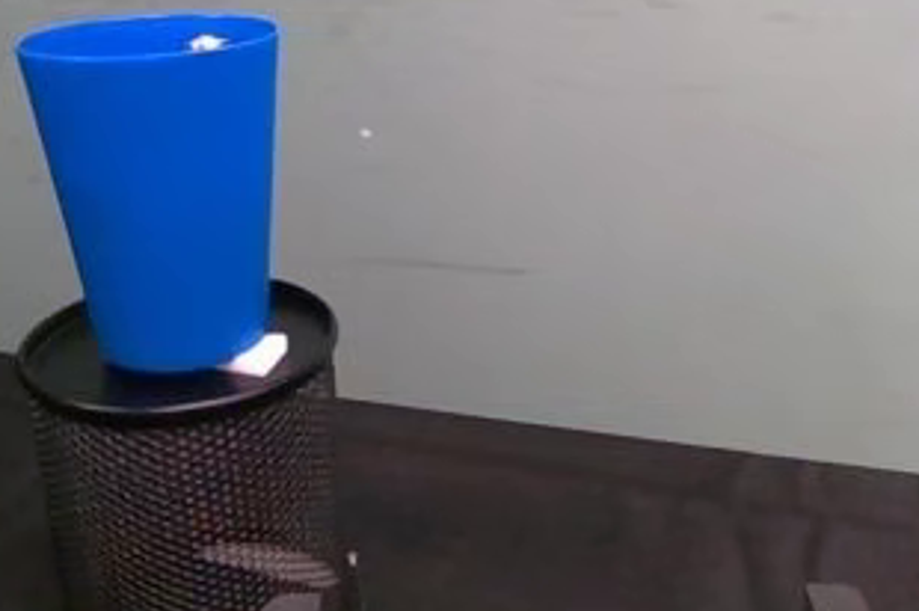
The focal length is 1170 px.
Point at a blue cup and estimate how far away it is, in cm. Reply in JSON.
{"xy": [152, 111], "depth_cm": 26.0}
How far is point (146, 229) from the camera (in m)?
0.27
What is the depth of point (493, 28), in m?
0.74
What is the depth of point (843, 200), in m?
0.72
